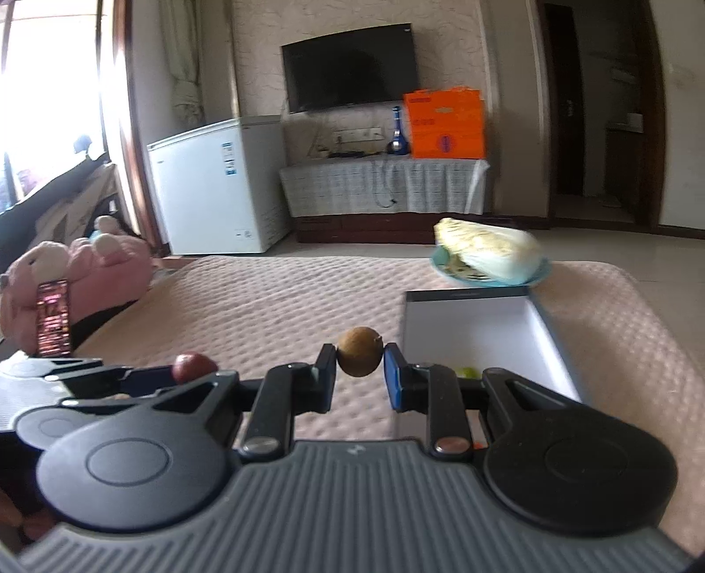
If you measured from the camera, how much farther would the pink plush toy near x=88, y=269 be than the small brown kiwi near x=359, y=351? -> That's about 0.33 metres.
If you measured from the camera, how much farther would pixel x=322, y=48 be than the box near x=488, y=335? -> That's about 1.45 metres.
If you measured from the camera, how much farther would pixel x=621, y=234 be than the apple near x=193, y=368? -> That's about 1.69 metres.
Check which of pixel x=148, y=71 and pixel x=502, y=241 is farther from the camera. -> That's pixel x=148, y=71.
i need the depth for pixel x=149, y=103 -> Close to 1.89 metres.
